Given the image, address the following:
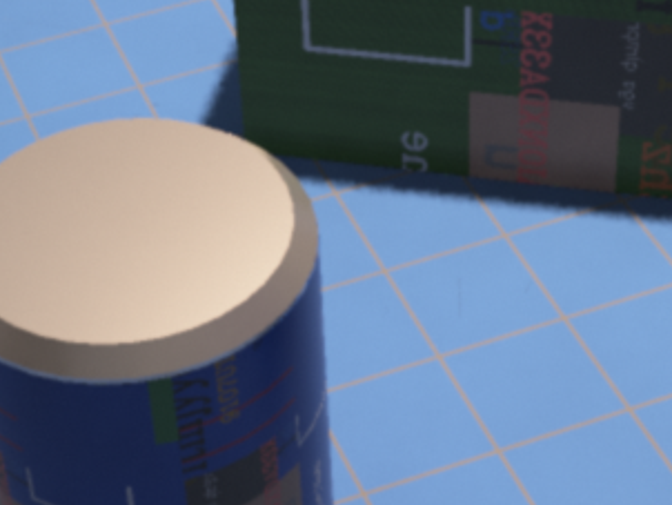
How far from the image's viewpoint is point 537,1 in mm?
506

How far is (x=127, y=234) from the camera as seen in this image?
350 mm

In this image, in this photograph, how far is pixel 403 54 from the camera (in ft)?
1.722

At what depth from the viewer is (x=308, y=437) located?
0.367m

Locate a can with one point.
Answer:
(150, 419)

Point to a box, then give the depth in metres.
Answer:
[501, 3], 0.508 metres
